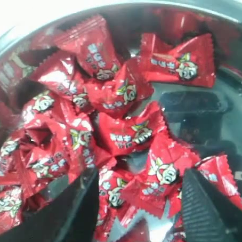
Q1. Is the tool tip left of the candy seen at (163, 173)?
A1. yes

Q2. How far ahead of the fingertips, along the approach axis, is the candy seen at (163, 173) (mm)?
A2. 18 mm

